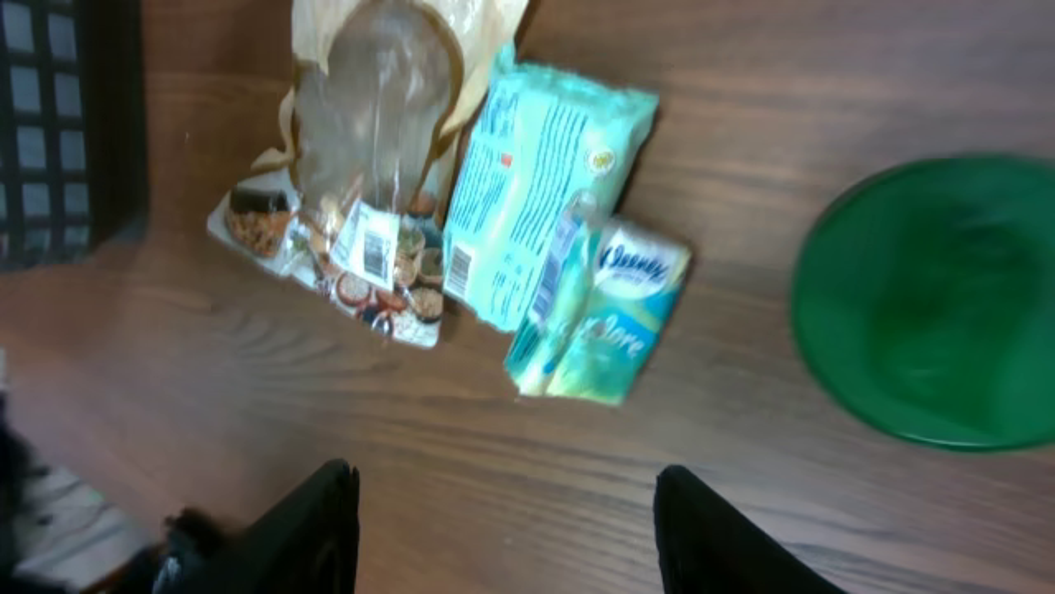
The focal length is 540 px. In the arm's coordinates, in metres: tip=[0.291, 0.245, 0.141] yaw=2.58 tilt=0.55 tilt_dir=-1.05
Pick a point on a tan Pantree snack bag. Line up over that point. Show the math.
Tan Pantree snack bag: at (332, 216)
Spot straight below the gripper: (695, 322)
Gap right in the image: about -0.184 m
Gap up in the image: about 0.040 m
Image right, in the arm's axes = (cos(yaw), sin(yaw)) = (cos(2.58), sin(2.58)) = (-0.846, 0.533)
Image up, in the arm's axes = (-sin(yaw), cos(yaw)) = (-0.533, -0.846)
Move = gap right * image right + gap up * image up = -0.184 * (-0.846, 0.533) + 0.040 * (-0.533, -0.846) = (0.134, -0.132) m
Goal = tip + move = (0.291, 0.245) + (0.134, -0.132) = (0.425, 0.113) m
Distance to move = sqrt(0.134^2 + (-0.132)^2) = 0.188 m
Lined up before the move (within 0.02 m)? 0.188 >= 0.02, so no
